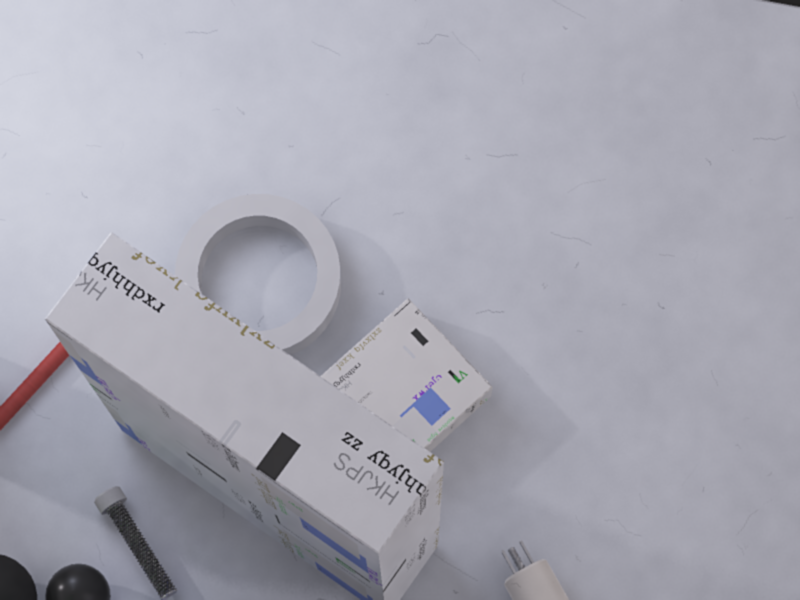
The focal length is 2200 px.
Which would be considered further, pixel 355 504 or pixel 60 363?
pixel 60 363

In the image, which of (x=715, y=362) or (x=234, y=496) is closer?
(x=234, y=496)

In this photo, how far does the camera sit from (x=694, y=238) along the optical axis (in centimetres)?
142.1

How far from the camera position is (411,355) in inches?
54.02

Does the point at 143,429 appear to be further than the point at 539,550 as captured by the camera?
No

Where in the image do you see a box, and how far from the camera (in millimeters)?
(252,423), 1085 millimeters

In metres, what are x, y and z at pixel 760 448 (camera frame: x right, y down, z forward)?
(0.227, 0.094, 1.387)

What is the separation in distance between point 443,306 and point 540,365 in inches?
2.87

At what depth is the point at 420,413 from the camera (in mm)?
1363

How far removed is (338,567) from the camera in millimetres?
1266

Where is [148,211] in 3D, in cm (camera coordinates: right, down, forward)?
(-16.3, -5.7, 142.9)

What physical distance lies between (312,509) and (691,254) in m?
0.429

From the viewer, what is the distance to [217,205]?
140.4cm

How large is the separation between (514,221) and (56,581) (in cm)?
37.0

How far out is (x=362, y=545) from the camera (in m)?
1.082

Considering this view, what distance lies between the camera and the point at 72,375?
1402 mm

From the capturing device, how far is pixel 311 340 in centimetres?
140.0

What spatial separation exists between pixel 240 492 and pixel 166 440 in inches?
2.06
